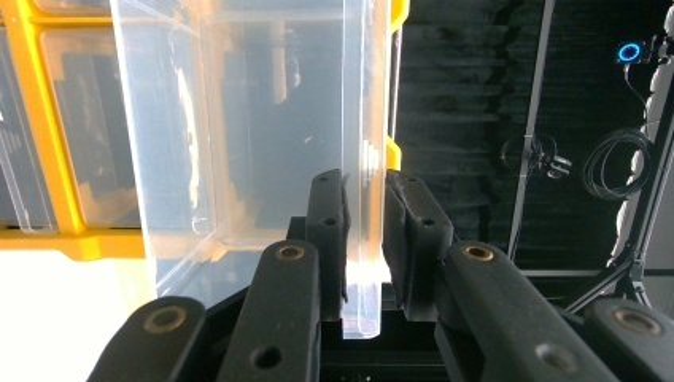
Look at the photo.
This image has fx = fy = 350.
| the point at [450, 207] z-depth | 2.17 m |
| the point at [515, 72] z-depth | 1.97 m |
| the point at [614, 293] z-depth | 1.32 m |
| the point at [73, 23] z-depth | 0.18 m |
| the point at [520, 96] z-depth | 2.00 m |
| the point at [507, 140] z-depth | 2.06 m |
